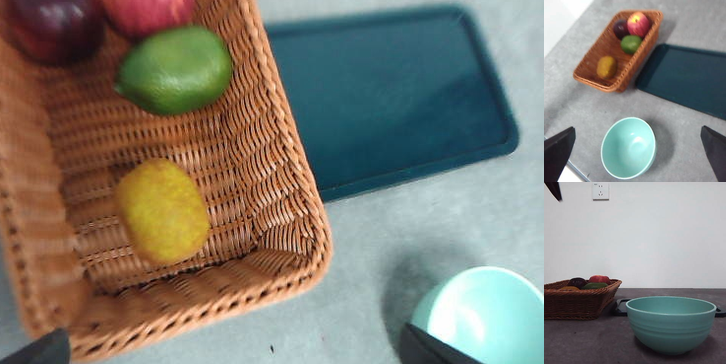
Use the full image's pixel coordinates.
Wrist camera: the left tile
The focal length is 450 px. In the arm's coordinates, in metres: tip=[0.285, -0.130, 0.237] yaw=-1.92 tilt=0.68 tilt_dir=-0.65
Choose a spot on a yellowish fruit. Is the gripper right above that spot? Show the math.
Yellowish fruit: at (163, 212)
Where the gripper would land: (170, 353)
Offset right in the image ≈ -0.015 m
Offset up in the image ≈ 0.084 m
Image right, in the arm's axes = (cos(yaw), sin(yaw)) = (cos(-1.92), sin(-1.92)) = (-0.342, -0.940)
Image up, in the arm's axes = (-sin(yaw), cos(yaw)) = (0.940, -0.342)
Move = offset right × image right + offset up × image up = -0.015 × (-0.342, -0.940) + 0.084 × (0.940, -0.342) = (0.084, -0.015) m
Target = tip + move = (0.285, -0.130) + (0.084, -0.015) = (0.369, -0.145) m
Length of the move = √(0.084² + (-0.015)²) = 0.085 m
Lined up (within 0.02 m)? 0.085 ≥ 0.02, so no
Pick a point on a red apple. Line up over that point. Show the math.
Red apple: at (148, 9)
Where the gripper would land: (170, 353)
Offset right in the image ≈ -0.030 m
Offset up in the image ≈ 0.220 m
Image right, in the arm's axes = (cos(yaw), sin(yaw)) = (cos(-1.92), sin(-1.92)) = (-0.342, -0.940)
Image up, in the arm's axes = (-sin(yaw), cos(yaw)) = (0.940, -0.342)
Move = offset right × image right + offset up × image up = -0.030 × (-0.342, -0.940) + 0.220 × (0.940, -0.342) = (0.217, -0.047) m
Target = tip + move = (0.285, -0.130) + (0.217, -0.047) = (0.502, -0.177) m
Length of the move = √(0.217² + (-0.047)²) = 0.222 m
Lined up before the move (within 0.02 m)? 0.222 ≥ 0.02, so no
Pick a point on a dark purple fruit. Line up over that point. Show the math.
Dark purple fruit: at (55, 22)
Where the gripper would land: (170, 353)
Offset right in the image ≈ -0.087 m
Offset up in the image ≈ 0.202 m
Image right, in the arm's axes = (cos(yaw), sin(yaw)) = (cos(-1.92), sin(-1.92)) = (-0.342, -0.940)
Image up, in the arm's axes = (-sin(yaw), cos(yaw)) = (0.940, -0.342)
Move = offset right × image right + offset up × image up = -0.087 × (-0.342, -0.940) + 0.202 × (0.940, -0.342) = (0.220, 0.013) m
Target = tip + move = (0.285, -0.130) + (0.220, 0.013) = (0.505, -0.117) m
Length of the move = √(0.220² + 0.013²) = 0.220 m
Lined up before the move (within 0.02 m)? 0.220 ≥ 0.02, so no
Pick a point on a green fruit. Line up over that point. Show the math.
Green fruit: at (177, 69)
Where the gripper would land: (170, 353)
Offset right in the image ≈ -0.009 m
Offset up in the image ≈ 0.183 m
Image right, in the arm's axes = (cos(yaw), sin(yaw)) = (cos(-1.92), sin(-1.92)) = (-0.342, -0.940)
Image up, in the arm's axes = (-sin(yaw), cos(yaw)) = (0.940, -0.342)
Move = offset right × image right + offset up × image up = -0.009 × (-0.342, -0.940) + 0.183 × (0.940, -0.342) = (0.175, -0.054) m
Target = tip + move = (0.285, -0.130) + (0.175, -0.054) = (0.460, -0.184) m
Length of the move = √(0.175² + (-0.054)²) = 0.183 m
Lined up before the move (within 0.02 m)? 0.183 ≥ 0.02, so no
